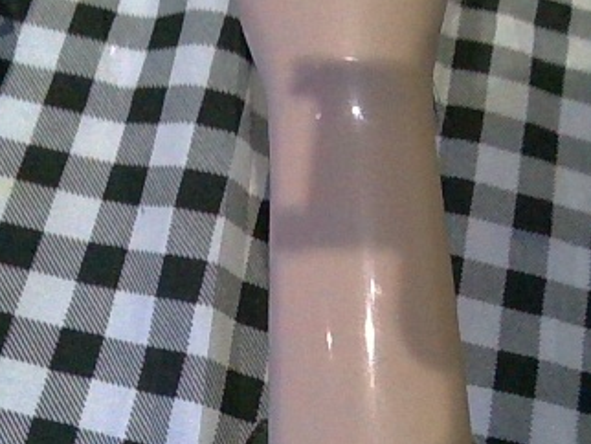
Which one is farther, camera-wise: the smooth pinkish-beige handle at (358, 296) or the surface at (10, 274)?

The surface at (10, 274).

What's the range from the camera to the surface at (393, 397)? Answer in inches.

Approx. 3.1in.

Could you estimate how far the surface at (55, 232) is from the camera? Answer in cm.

Approx. 16.5cm.

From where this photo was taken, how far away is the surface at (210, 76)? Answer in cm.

Approx. 17.4cm.

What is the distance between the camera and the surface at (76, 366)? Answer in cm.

Approx. 15.5cm.

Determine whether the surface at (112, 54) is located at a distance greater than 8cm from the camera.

Yes.

